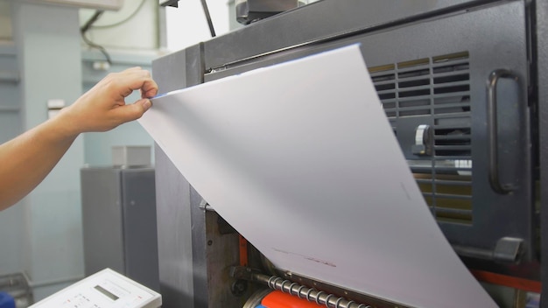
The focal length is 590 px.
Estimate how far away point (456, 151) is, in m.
1.115
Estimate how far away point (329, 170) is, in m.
1.087
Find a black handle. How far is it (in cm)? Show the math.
Pixel: (494, 129)
Opposite edges: (495, 70), (496, 192)
Apparent size = sqrt((496 - 495)**2 + (192 - 70)**2) = 122 px
Actual size ~ 20.9 cm
Depth = focal length * actual size / apparent size = 590 * 20.9 / 122 = 101.1 cm
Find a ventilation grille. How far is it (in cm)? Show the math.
Pixel: (450, 127)
Opposite edges: (418, 60), (460, 221)
Apparent size = sqrt((460 - 418)**2 + (221 - 60)**2) = 166 px
Actual size ~ 31.6 cm
Depth = focal length * actual size / apparent size = 590 * 31.6 / 166 = 112.3 cm
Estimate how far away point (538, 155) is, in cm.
102.7
